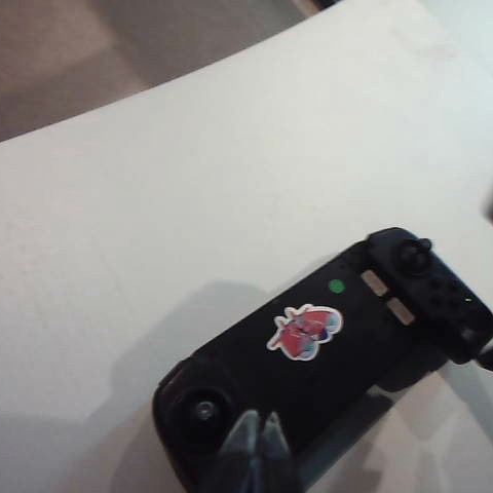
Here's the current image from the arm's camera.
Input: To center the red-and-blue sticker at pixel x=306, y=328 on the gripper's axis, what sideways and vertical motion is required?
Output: right 0.8 cm, down 10.6 cm
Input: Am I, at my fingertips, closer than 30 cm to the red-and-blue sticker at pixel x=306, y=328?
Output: yes
